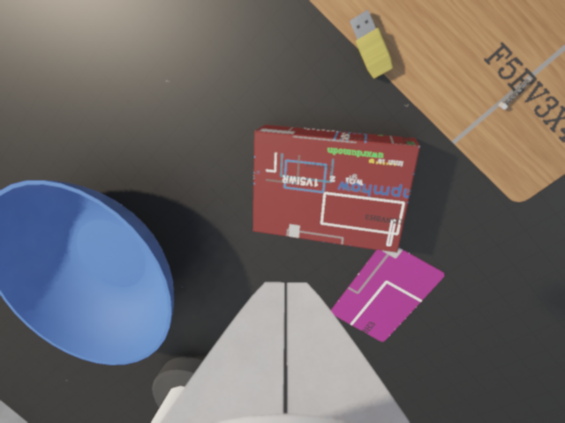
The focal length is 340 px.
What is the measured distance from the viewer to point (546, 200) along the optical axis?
0.748 ft

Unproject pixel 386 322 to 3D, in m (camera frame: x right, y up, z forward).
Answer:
(0.089, -0.095, 0.293)

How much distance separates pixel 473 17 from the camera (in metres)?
0.20

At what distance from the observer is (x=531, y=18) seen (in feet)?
0.63

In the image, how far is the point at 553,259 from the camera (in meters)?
0.24

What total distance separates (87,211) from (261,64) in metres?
0.21

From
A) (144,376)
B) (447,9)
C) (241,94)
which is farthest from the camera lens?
(144,376)

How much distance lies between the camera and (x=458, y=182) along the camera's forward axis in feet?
0.78

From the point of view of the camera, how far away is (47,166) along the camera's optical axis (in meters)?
0.31

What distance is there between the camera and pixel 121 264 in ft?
1.09

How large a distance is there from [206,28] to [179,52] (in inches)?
1.03

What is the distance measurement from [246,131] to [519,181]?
190 mm

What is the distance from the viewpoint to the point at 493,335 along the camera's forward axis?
0.28m

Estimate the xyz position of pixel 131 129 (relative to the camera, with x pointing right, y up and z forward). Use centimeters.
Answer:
(-12.2, 6.7, 27.7)

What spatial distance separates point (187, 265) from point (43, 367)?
28.8 cm

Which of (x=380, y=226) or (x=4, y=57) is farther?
(x=4, y=57)

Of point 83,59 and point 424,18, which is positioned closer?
point 424,18
